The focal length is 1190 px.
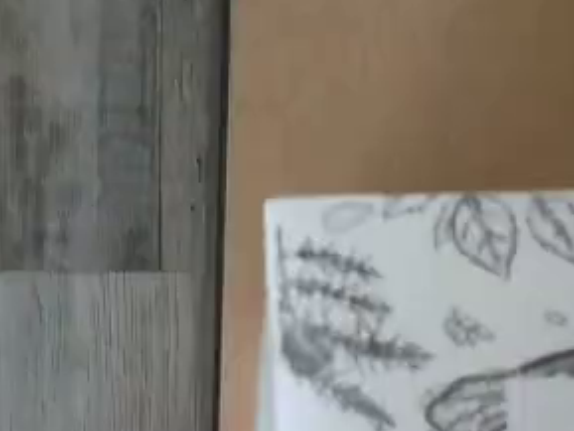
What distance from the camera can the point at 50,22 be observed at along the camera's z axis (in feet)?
1.285

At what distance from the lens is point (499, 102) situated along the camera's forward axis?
1.065ft

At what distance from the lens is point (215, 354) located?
0.385 metres

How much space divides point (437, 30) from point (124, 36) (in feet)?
0.380

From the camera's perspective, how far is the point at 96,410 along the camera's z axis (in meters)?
0.376

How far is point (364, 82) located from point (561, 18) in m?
0.055

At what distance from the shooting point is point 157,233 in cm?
38.6

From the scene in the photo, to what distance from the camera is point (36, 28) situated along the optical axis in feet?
1.282

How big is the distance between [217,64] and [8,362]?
11.8 cm

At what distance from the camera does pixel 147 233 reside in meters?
0.386

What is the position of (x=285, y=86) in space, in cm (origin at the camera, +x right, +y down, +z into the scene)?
(-0.1, -3.4, 32.0)

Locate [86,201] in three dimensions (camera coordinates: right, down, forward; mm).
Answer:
(-65, -5, 385)

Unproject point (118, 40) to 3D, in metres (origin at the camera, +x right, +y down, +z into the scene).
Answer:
(-0.055, -0.057, 0.393)

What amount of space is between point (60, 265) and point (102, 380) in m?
0.039

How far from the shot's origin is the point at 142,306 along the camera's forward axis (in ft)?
1.255

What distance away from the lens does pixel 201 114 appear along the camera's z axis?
1.291 feet
